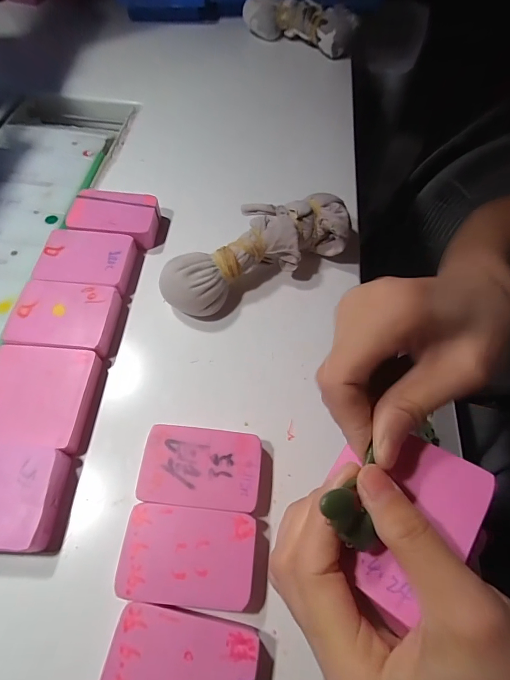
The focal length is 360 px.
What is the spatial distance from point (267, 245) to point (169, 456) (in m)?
0.169

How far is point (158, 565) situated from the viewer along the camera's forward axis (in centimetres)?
19.4

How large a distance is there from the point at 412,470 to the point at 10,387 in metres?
0.244

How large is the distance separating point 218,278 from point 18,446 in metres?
0.169

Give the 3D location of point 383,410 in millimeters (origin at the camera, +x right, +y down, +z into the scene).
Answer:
(54, 29, 152)

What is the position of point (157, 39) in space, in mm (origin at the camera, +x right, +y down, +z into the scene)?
(-145, -448, 543)

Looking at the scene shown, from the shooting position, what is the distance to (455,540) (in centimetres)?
14.1

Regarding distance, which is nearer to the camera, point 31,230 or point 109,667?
point 109,667

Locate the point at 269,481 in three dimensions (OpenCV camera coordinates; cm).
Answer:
(0.9, 9.0, 23.3)

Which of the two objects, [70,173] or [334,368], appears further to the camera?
[70,173]

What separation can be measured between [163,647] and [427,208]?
0.843 m

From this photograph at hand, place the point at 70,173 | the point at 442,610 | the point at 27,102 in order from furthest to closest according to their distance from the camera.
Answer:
the point at 27,102 > the point at 70,173 > the point at 442,610

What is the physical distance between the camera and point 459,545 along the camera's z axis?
139 mm

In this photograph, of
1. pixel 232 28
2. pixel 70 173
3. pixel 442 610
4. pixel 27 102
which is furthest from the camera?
pixel 232 28

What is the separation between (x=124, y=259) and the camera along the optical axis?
0.297m

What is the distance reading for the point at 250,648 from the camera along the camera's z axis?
0.588 feet

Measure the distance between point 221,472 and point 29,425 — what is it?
123 mm

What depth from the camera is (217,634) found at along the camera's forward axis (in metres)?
0.181

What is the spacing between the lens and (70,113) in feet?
1.450

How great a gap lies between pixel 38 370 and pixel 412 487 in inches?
9.29

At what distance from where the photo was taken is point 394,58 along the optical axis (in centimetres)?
60.5

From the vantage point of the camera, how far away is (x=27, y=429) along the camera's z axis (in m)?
0.225
